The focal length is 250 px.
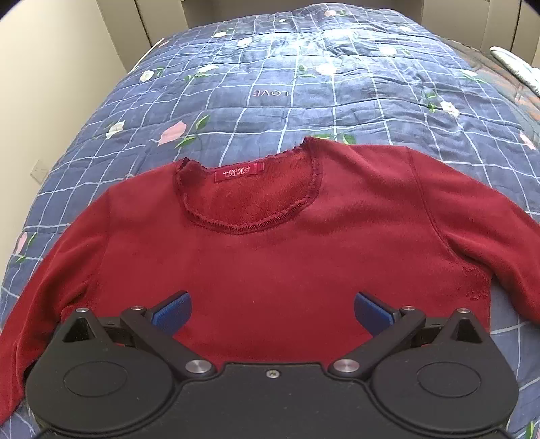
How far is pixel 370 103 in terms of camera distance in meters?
0.31

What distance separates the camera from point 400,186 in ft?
0.72

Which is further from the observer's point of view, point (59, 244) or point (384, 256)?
point (59, 244)

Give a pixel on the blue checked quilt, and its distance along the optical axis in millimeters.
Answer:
(287,88), 370 millimeters

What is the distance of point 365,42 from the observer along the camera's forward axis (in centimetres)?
45.1

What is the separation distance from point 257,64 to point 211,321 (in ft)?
1.60

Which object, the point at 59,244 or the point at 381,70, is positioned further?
the point at 381,70

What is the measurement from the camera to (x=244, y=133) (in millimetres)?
315

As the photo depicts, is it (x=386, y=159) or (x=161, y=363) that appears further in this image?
(x=386, y=159)

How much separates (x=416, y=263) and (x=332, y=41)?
1.871 ft

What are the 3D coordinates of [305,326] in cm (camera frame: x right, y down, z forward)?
(2.4, 6.9, 17.8)

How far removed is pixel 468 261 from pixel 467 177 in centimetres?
11.4

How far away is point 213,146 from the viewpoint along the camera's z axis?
307mm

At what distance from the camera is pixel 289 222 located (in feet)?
0.77

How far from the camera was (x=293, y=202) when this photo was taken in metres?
0.24

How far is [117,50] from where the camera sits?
3.642ft

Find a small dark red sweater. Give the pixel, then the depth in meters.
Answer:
(277, 257), 0.215 meters

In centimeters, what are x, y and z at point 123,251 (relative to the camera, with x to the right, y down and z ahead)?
(-16.0, 2.0, 23.5)
